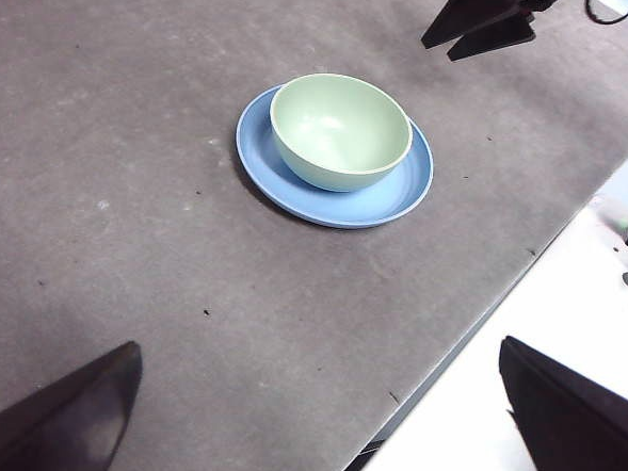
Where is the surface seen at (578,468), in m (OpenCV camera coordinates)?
(0.049, 0.043, 0.089)

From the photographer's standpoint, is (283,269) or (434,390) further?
(283,269)

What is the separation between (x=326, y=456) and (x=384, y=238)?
0.203 metres

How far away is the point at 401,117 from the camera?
1.581ft

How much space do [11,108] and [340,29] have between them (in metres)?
0.409

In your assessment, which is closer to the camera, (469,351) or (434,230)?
(469,351)

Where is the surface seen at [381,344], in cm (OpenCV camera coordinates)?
(5.4, 8.9, 39.1)

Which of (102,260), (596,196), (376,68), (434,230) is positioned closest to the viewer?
(102,260)

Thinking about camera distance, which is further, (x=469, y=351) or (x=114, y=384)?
(x=469, y=351)

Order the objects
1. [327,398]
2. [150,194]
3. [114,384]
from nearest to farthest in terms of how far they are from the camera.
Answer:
1. [114,384]
2. [327,398]
3. [150,194]

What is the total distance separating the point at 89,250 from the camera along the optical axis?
39.3cm

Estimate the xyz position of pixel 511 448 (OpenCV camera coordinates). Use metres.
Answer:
(0.148, 0.160, 0.363)

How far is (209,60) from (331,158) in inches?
7.73

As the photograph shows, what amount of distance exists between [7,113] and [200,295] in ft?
0.875

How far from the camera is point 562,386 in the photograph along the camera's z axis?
93 mm

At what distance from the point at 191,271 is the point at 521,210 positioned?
348 mm

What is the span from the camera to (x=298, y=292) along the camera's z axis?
40.5 centimetres

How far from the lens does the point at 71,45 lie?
1.757ft

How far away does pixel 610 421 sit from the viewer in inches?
3.13

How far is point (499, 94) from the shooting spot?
0.637 metres

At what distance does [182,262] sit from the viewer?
40.1cm

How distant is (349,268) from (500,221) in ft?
0.600

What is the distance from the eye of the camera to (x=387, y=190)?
0.489 meters
